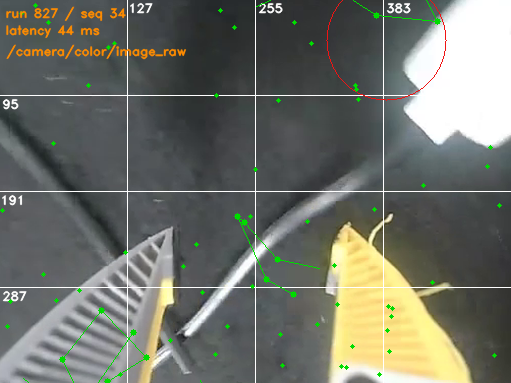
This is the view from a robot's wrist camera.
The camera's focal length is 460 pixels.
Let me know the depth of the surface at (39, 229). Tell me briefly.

Depth: 15.8 centimeters.

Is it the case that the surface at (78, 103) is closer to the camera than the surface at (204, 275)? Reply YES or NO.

YES

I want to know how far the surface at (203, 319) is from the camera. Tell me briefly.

About 17.1 centimeters from the camera.

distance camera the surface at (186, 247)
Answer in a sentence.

It's 16.0 centimeters away.

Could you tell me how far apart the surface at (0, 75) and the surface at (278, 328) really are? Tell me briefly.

Estimated: 12.7 centimeters.

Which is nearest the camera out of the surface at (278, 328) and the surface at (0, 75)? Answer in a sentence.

The surface at (0, 75) is in front.

